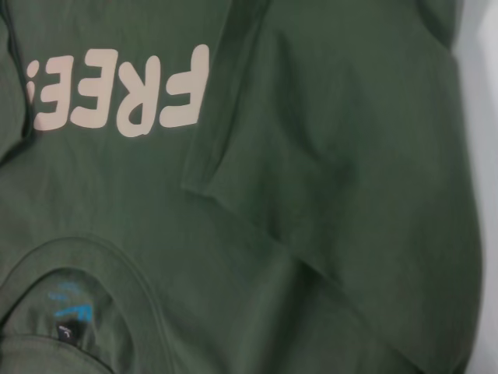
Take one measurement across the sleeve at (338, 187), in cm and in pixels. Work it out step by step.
Real span ≈ 14.6 cm
Edge pixels: (184, 187), (471, 187)
Span in pixels = 471 - 184 = 287 px
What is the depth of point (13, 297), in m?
0.32
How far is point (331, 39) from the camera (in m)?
0.22
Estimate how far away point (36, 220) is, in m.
0.33
